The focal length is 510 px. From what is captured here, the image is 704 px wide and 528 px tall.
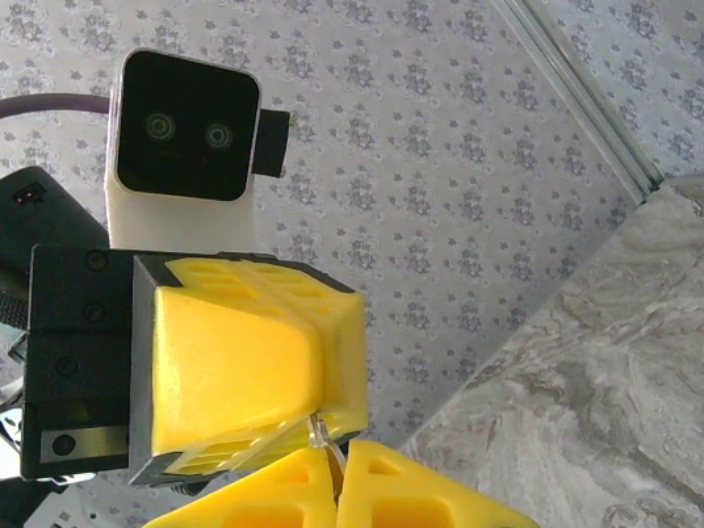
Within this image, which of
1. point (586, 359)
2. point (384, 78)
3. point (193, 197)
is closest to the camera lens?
point (193, 197)

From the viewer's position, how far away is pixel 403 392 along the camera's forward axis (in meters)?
0.779

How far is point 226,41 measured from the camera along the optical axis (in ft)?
2.189

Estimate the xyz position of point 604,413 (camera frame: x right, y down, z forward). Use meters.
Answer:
(0.255, 0.151, 0.522)

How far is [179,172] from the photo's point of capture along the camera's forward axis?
15.9cm

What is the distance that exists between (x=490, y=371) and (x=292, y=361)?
0.671 metres

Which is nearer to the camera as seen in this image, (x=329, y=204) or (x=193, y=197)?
(x=193, y=197)

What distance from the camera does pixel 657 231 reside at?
687mm

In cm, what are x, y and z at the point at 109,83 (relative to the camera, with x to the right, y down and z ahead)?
(-30.6, -22.8, 63.8)

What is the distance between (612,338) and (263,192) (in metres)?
0.470

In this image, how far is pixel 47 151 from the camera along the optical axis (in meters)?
0.622

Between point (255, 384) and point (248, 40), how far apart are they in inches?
26.64

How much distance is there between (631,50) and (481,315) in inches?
15.90

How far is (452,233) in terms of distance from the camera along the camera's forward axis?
76.8 centimetres

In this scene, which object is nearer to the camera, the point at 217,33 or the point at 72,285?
the point at 72,285

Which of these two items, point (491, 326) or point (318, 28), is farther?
point (491, 326)

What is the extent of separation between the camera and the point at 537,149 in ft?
2.571

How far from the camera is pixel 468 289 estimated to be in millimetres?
784

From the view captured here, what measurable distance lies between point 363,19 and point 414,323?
0.434 metres

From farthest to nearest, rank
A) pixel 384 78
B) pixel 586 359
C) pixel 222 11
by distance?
1. pixel 384 78
2. pixel 222 11
3. pixel 586 359

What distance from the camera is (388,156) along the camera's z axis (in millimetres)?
733

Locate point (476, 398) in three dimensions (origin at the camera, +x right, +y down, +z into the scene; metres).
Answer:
(0.165, 0.179, 0.684)

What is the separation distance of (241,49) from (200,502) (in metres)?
0.691
